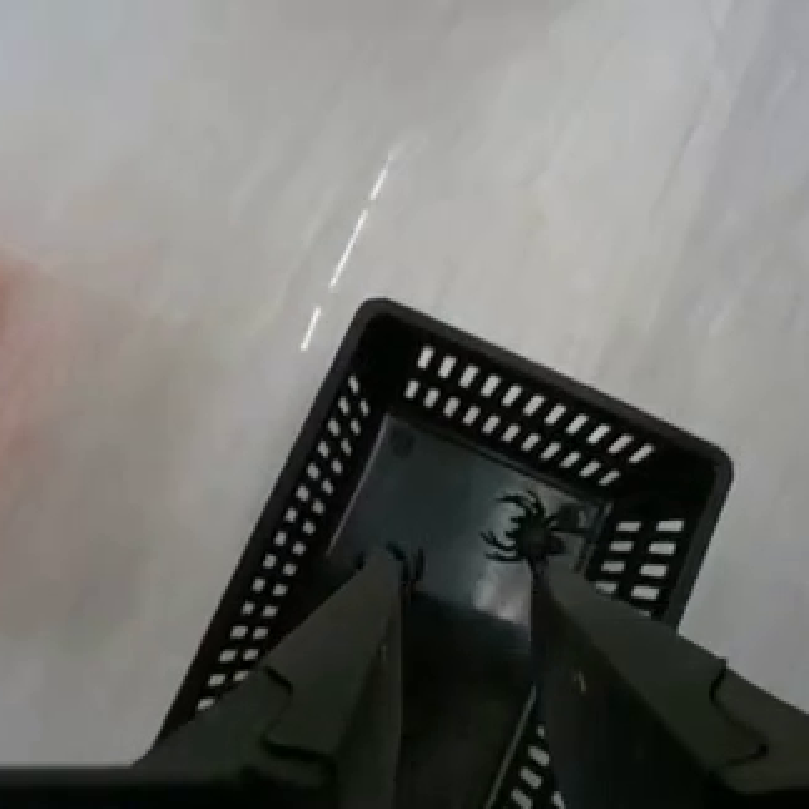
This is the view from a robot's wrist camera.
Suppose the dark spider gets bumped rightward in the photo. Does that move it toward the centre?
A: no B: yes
A

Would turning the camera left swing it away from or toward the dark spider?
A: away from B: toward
A

